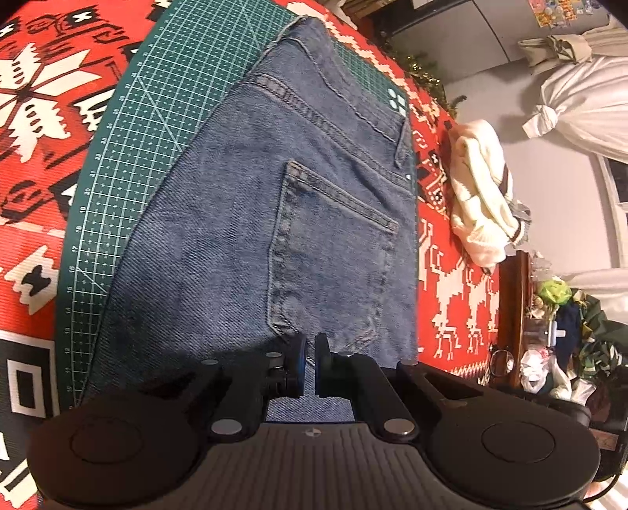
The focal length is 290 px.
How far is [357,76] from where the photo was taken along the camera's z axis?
0.26 metres

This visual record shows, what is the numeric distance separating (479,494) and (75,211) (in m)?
0.18

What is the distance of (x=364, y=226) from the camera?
0.710 feet

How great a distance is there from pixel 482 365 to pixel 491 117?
5.059 ft

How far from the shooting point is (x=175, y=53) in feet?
0.46

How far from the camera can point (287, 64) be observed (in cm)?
15.3

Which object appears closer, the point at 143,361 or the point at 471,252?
the point at 143,361

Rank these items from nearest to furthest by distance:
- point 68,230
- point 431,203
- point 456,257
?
1. point 68,230
2. point 431,203
3. point 456,257

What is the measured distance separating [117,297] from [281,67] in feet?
0.53

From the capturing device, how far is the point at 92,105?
0.11 metres

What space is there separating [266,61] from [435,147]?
300 mm

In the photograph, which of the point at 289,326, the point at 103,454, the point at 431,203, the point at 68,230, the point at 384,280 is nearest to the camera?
the point at 103,454

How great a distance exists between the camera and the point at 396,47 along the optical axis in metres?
1.23

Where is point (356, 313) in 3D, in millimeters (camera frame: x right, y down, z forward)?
(32, 29, 211)

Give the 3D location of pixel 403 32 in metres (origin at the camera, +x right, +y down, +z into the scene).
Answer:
(0.487, -1.301, 1.117)

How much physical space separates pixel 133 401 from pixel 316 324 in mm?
135

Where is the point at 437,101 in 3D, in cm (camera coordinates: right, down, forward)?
(70.5, -98.3, 134.2)

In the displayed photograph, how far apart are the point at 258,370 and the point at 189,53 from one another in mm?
204

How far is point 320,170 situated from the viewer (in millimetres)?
187

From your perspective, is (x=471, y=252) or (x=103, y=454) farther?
(x=471, y=252)

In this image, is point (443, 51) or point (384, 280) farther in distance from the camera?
point (443, 51)

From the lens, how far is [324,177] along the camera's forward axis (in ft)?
0.63

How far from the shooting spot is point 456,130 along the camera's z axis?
0.37m
